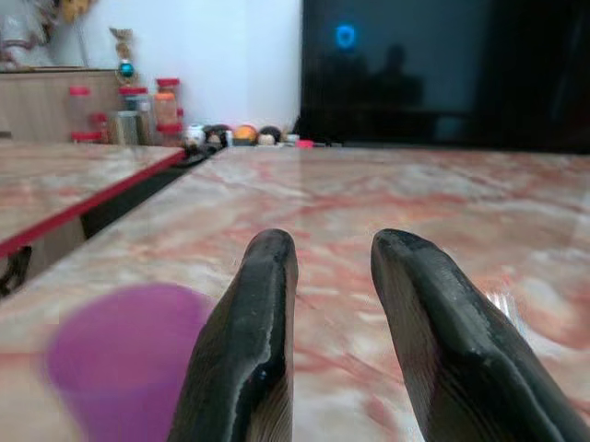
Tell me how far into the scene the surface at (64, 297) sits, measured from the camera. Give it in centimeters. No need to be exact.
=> 34
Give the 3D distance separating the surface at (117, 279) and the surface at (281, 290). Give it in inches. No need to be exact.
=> 13
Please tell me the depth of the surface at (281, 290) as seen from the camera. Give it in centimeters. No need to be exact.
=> 7
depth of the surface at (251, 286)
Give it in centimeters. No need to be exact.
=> 7
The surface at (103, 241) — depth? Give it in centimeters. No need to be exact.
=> 44
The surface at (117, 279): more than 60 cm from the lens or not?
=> no
